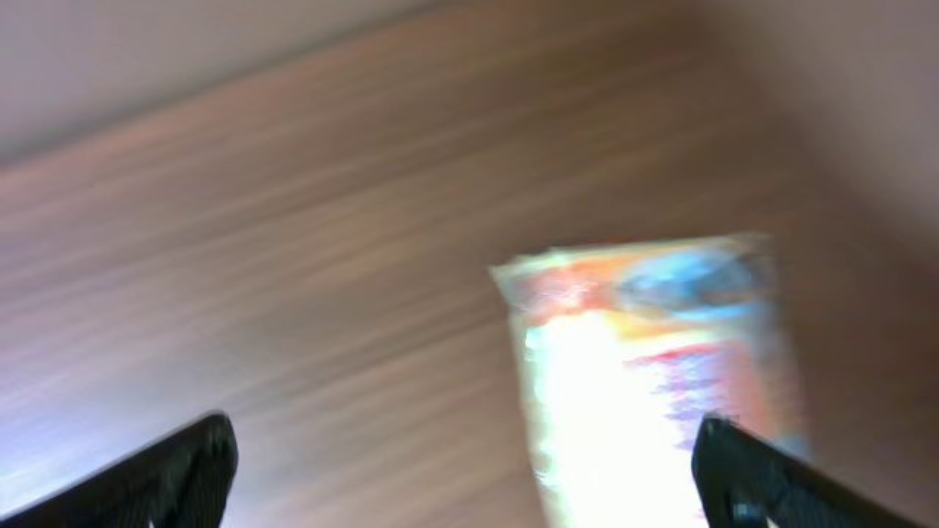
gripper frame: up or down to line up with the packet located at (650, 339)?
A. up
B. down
B
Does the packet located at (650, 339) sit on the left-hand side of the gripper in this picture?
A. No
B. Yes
A
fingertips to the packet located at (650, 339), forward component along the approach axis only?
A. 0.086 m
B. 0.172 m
B
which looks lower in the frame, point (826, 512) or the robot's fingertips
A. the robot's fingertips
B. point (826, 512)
B
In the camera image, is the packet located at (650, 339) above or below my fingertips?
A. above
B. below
A
